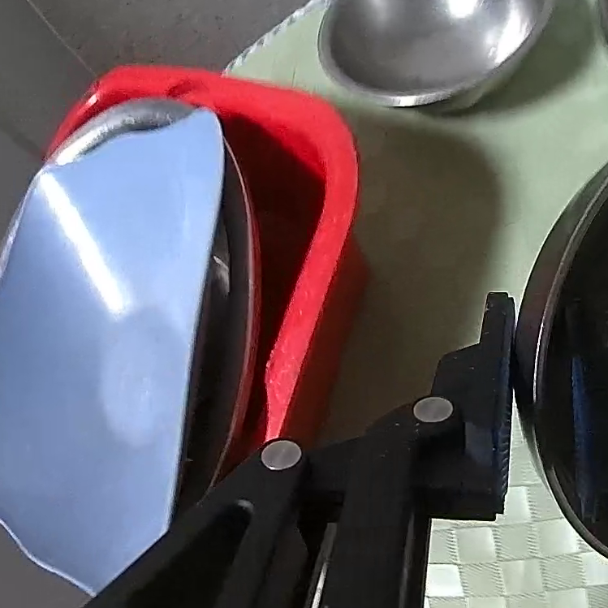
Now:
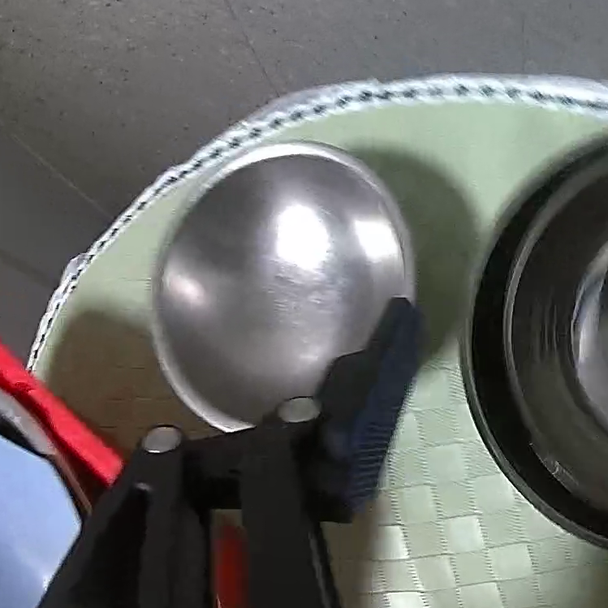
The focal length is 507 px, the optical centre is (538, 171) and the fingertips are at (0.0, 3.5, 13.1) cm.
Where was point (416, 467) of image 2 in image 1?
[531, 154]
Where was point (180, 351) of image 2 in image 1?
[350, 67]
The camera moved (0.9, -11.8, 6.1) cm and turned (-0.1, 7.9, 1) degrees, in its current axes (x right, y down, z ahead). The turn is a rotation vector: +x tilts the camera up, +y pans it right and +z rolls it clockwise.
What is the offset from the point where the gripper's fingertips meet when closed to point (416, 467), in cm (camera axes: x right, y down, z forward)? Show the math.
In image 1: (531, 154)
Lens distortion: too large to triangulate
Estimated depth ≈ 17.7 cm
Right of the camera ≈ -5.0 cm
Down from the camera ≈ 12.1 cm
From the fingertips = (right, down, depth) - fingertips = (-5.0, 12.1, 17.7) - (0.0, 3.5, 13.1) = (-5.0, 8.6, 4.6) cm
Between the fingers? no
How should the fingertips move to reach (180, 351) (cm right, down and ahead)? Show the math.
In image 1: (350, 67)
Lens distortion: too large to triangulate
Estimated depth ≈ 15.9 cm
Right of the camera ≈ -14.6 cm
Down from the camera ≈ 7.3 cm
From the fingertips = (right, down, depth) - fingertips = (-14.6, 7.3, 15.9) - (0.0, 3.5, 13.1) = (-14.6, 3.8, 2.8) cm
Between the fingers? no
